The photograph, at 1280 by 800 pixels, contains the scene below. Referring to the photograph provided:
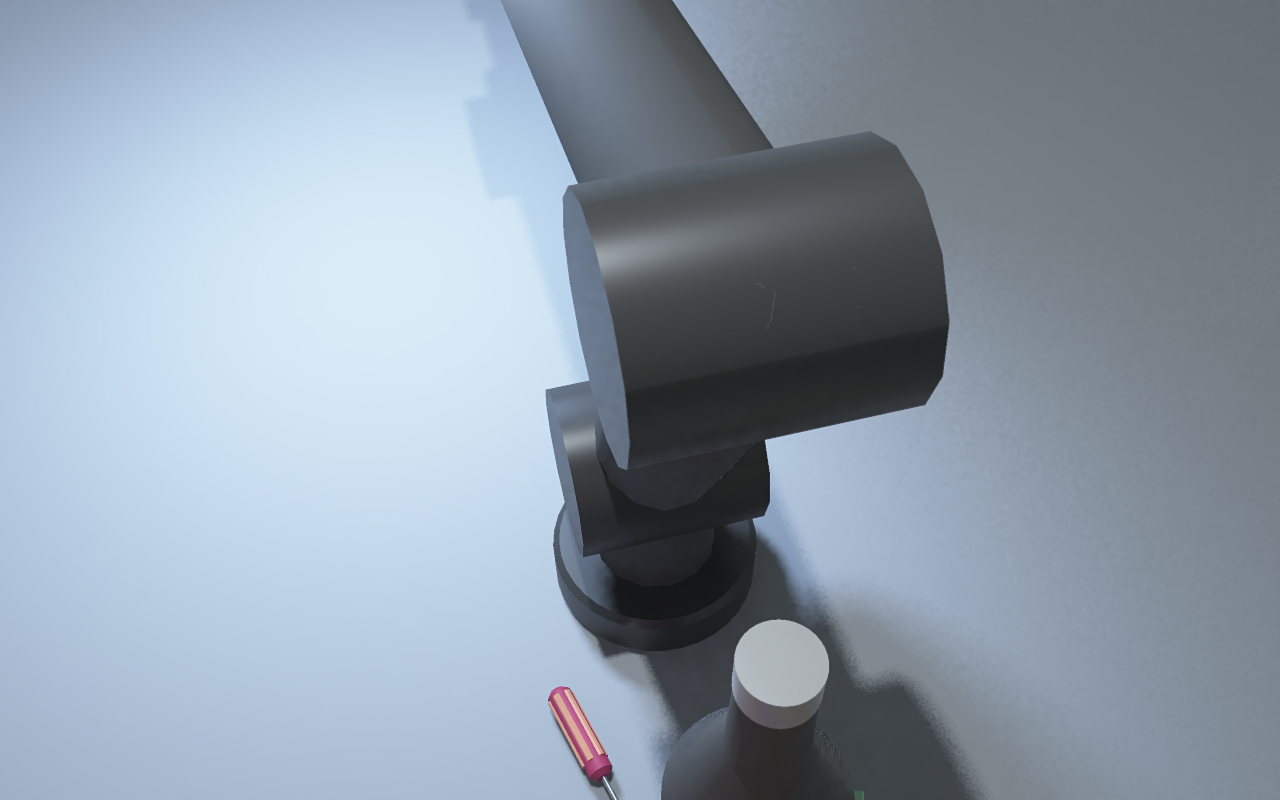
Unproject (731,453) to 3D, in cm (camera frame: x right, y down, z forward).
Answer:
(3.7, 2.2, 47.9)

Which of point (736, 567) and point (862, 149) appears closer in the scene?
point (862, 149)

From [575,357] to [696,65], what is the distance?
16.46 inches

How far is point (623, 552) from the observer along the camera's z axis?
0.676 meters

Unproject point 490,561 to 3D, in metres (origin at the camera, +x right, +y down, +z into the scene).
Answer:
(-0.094, 0.102, 0.749)

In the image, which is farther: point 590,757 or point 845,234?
point 590,757

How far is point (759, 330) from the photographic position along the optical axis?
350 millimetres

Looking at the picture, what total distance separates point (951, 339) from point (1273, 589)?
0.866ft

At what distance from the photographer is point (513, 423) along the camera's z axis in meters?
0.817

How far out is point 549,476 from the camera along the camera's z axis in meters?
0.789

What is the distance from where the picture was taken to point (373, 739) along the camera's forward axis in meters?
0.677

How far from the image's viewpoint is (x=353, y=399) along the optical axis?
0.832 metres

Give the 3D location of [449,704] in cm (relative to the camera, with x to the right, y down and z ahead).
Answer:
(-11.1, 17.7, 68.9)

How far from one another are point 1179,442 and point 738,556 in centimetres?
32.5

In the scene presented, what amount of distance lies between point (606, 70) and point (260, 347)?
494 millimetres

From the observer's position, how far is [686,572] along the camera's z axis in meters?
0.695

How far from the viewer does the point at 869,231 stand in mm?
355

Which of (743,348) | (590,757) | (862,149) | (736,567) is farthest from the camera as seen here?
(736,567)

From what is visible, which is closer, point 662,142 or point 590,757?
point 662,142

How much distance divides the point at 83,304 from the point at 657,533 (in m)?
0.521

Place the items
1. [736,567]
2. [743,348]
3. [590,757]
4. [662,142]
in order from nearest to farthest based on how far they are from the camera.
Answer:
[743,348] < [662,142] < [590,757] < [736,567]

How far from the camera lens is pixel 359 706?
2.261 feet
